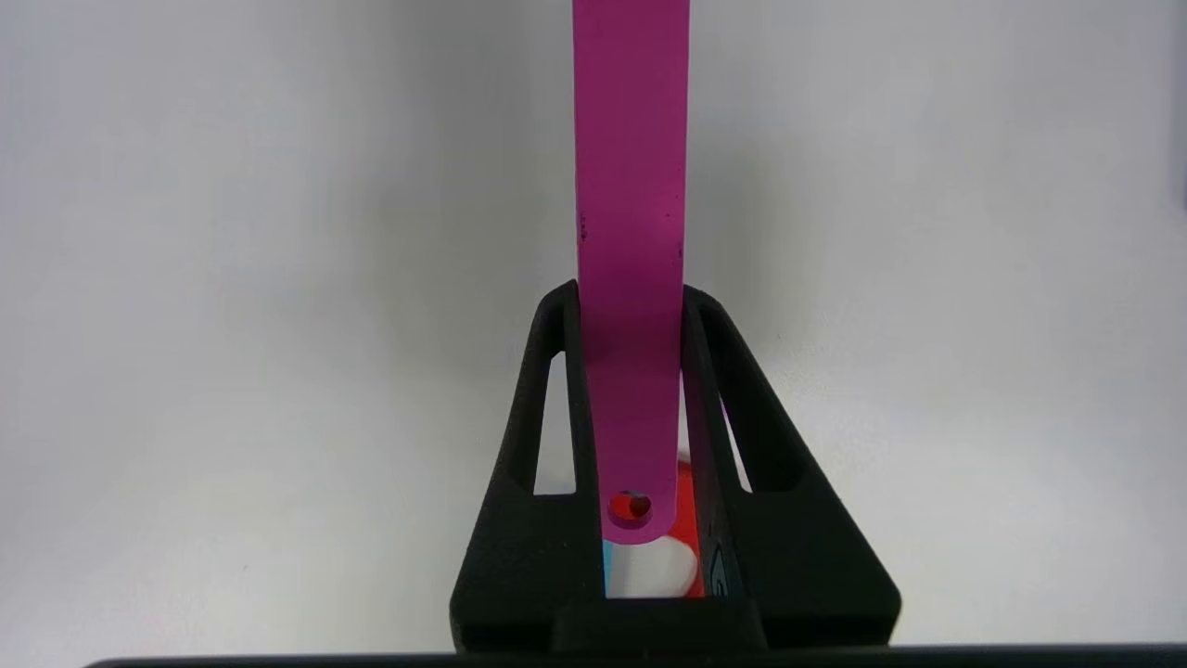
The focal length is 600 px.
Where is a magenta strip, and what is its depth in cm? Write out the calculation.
Location: (630, 186)
Edges: (579, 271), (682, 271)
Size in pixels = 682 - 579 = 103 px
Physical size ≈ 1.9 cm
Depth = focal length × physical size / size in pixels = 600 × 1.9 / 103 = 11.1 cm
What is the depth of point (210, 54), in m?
0.140
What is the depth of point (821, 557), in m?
0.071
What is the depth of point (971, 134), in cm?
15.0
